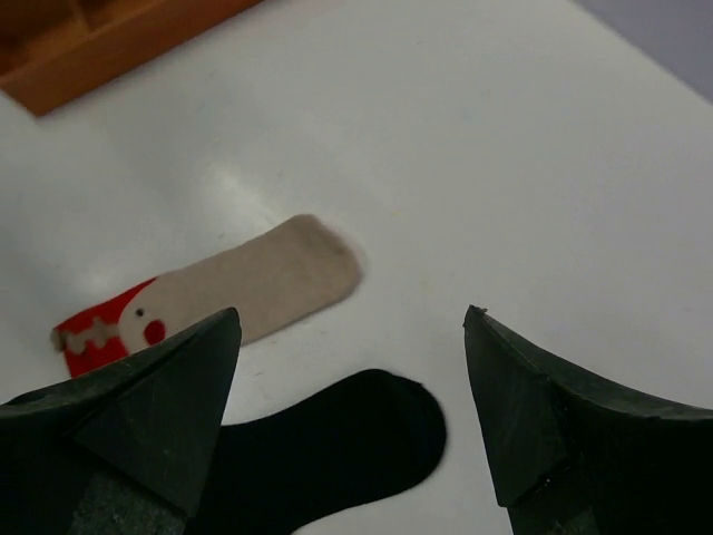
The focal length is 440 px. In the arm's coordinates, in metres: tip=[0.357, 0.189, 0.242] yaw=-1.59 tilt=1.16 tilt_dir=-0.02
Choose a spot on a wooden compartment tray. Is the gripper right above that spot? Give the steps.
Wooden compartment tray: pixel (85, 50)
Spot straight below the gripper: (361, 362)
Offset right in the image: about -0.243 m
Offset up in the image: about 0.261 m
Image right, in the arm's axes = (cos(yaw), sin(yaw)) = (cos(-1.59), sin(-1.59)) = (-0.019, -1.000)
Image up, in the arm's axes = (-sin(yaw), cos(yaw)) = (1.000, -0.019)
Move = offset right * image right + offset up * image up = -0.243 * (-0.019, -1.000) + 0.261 * (1.000, -0.019) = (0.266, 0.238) m
New position = tip + move = (0.357, 0.189) + (0.266, 0.238) = (0.623, 0.427) m
Length of the move = sqrt(0.266^2 + 0.238^2) = 0.357 m
Lined up (within 0.02 m)? 0.357 >= 0.02, so no
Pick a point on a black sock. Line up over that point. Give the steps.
Black sock: pixel (362, 440)
Spot straight below the gripper: (361, 362)
Offset right in the image: about 0.001 m
Offset up in the image: about -0.061 m
Image right, in the arm's axes = (cos(yaw), sin(yaw)) = (cos(-1.59), sin(-1.59)) = (-0.019, -1.000)
Image up, in the arm's axes = (-sin(yaw), cos(yaw)) = (1.000, -0.019)
Move = offset right * image right + offset up * image up = 0.001 * (-0.019, -1.000) + (-0.061) * (1.000, -0.019) = (-0.061, 0.000) m
New position = tip + move = (0.357, 0.189) + (-0.061, 0.000) = (0.296, 0.189) m
Length of the move = sqrt((-0.061)^2 + 0.000^2) = 0.061 m
Already lined up (within 0.02 m)? 0.061 >= 0.02, so no
